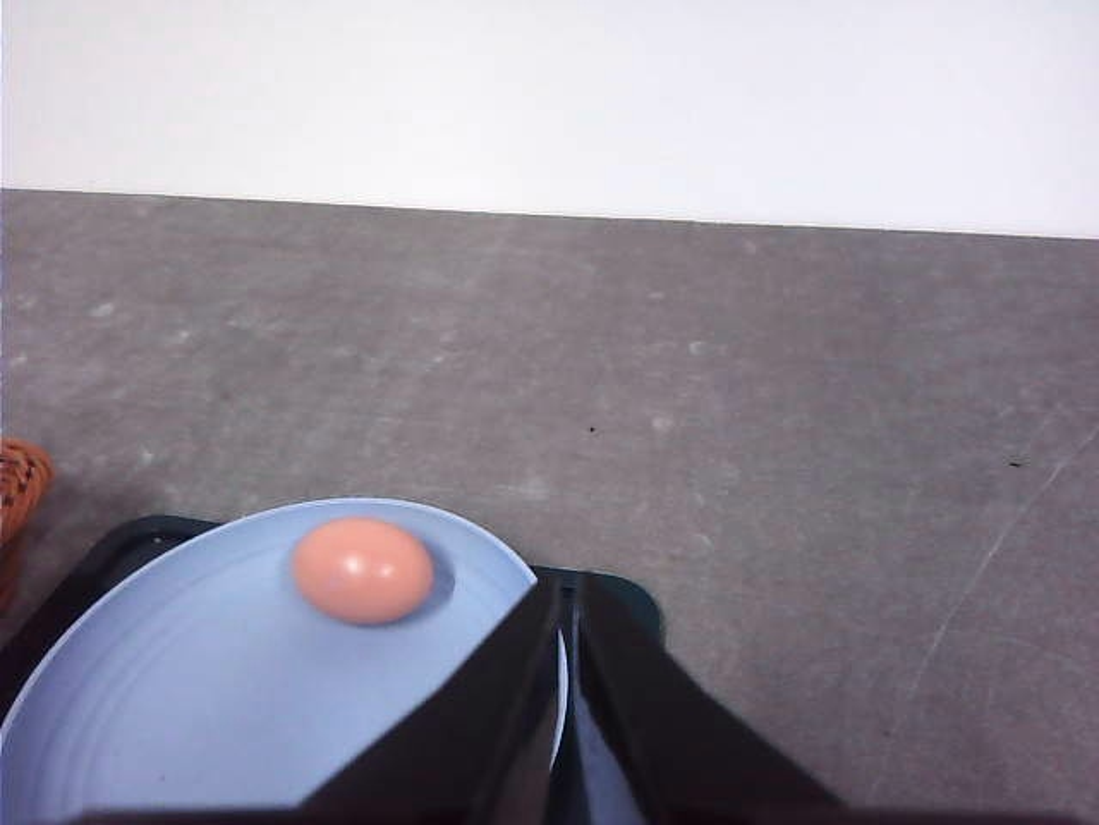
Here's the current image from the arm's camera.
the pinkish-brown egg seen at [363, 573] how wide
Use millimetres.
Approximately 58 millimetres.
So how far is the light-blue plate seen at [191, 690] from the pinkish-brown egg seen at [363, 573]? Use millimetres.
Just about 80 millimetres.
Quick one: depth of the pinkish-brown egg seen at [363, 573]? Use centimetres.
31.0 centimetres or so.
